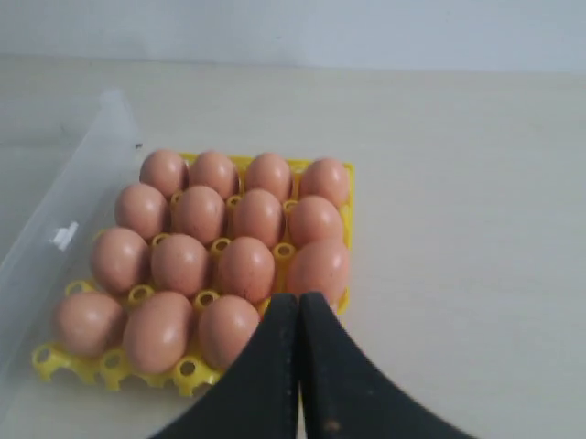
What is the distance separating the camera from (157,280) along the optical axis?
31.5cm

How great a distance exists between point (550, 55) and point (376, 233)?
0.36 metres

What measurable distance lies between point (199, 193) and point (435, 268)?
0.20 m

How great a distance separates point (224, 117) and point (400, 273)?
286 millimetres

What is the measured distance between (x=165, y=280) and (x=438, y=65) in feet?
1.50

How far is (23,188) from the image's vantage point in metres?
0.46

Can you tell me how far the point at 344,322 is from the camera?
0.35 meters

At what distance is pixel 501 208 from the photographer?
426 mm

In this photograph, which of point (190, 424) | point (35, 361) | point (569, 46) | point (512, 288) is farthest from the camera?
point (569, 46)

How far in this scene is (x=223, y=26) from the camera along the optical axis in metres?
0.59

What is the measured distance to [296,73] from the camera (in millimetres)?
603

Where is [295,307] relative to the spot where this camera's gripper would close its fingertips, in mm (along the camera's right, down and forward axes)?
(-1, -9, -14)

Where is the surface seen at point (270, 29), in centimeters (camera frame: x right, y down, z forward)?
(-2.7, -22.1, 58.1)

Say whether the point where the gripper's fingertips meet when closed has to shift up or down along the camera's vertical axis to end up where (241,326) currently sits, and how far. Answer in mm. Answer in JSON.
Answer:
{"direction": "down", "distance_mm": 44}

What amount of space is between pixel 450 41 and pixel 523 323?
0.36 m

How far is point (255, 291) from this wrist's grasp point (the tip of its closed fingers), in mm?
193

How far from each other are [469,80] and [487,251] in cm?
27.4

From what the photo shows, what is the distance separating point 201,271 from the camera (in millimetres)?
319

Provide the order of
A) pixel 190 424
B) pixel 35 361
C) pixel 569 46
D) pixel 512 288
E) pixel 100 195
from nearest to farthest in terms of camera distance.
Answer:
pixel 190 424 < pixel 35 361 < pixel 512 288 < pixel 100 195 < pixel 569 46

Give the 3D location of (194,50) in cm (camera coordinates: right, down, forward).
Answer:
(-13.3, -20.7, 61.9)

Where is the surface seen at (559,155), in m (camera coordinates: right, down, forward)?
(0.278, -0.048, 0.473)

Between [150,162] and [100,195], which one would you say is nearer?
[150,162]

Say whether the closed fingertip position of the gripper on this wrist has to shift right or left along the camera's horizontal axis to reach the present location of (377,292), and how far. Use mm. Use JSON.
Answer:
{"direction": "right", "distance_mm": 68}

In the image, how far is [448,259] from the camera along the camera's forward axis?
0.39 m

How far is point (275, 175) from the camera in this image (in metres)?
0.37

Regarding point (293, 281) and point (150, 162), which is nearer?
point (293, 281)

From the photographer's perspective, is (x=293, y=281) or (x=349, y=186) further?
(x=349, y=186)
